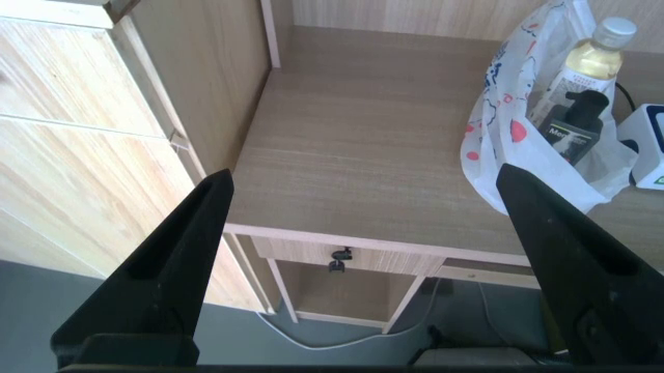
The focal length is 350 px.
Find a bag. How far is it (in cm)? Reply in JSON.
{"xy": [503, 139], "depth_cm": 42.3}
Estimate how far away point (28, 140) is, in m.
0.430
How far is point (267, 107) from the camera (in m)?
0.556
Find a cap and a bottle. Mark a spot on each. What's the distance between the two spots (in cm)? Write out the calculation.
Cap: at (614, 32), depth ≈ 39.4 cm
Bottle: at (593, 62), depth ≈ 41.7 cm
Offset across the image ≈ 2.6 cm
Depth offset = 41.7 − 39.4 = 2.3 cm
Straight-line distance = √(offset across the image² + depth offset²) = √(2.6² + 2.3²) = 3.5 cm
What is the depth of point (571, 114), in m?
0.404
